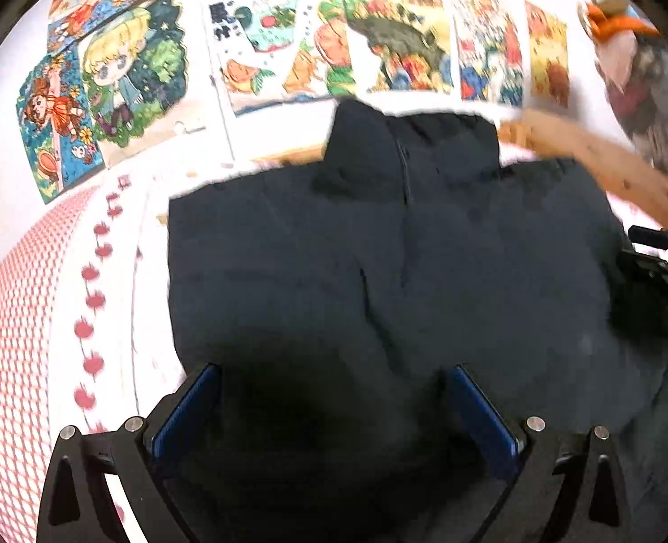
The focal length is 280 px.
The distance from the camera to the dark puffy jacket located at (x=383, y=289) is 6.2 inches.
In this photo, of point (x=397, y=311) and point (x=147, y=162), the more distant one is point (x=147, y=162).
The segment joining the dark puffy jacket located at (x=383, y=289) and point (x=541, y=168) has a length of 12.2 inches.
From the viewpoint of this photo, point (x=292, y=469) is 3.6 inches away.
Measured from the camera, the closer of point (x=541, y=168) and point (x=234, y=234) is point (x=234, y=234).
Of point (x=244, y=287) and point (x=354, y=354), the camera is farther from point (x=244, y=287).
